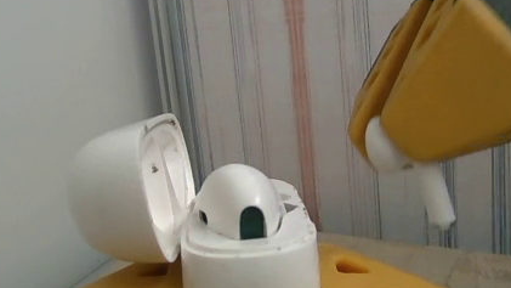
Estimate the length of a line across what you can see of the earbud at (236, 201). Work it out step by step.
Actual size ≈ 1.3 cm
Edges: (204, 185), (280, 223)
Size in pixels = √((280 − 204)² + (223 − 185)²) = 85 px
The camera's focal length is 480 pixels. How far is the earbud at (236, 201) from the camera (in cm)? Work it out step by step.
Distance from the camera = focal length × actual size / size in pixels = 480 × 1.3 / 85 = 7.3 cm
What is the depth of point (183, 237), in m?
0.070
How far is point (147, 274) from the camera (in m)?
0.078
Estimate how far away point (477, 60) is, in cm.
11.0
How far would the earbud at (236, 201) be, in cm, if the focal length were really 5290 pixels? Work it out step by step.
Distance from the camera = focal length × actual size / size in pixels = 5290 × 1.3 / 85 = 80.9 cm
